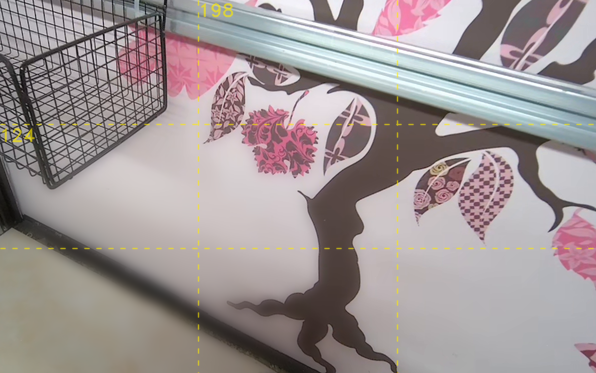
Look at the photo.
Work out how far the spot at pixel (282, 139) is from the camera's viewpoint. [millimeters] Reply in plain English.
376 millimeters.
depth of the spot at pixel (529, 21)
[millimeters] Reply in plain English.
Maybe 276 millimeters.
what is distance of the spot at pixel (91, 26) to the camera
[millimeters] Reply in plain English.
The spot at pixel (91, 26) sits about 336 millimeters away.
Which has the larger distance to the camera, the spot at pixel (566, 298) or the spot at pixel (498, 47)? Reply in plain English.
The spot at pixel (566, 298) is farther.
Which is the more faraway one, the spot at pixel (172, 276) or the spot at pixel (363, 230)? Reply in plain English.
The spot at pixel (172, 276) is more distant.
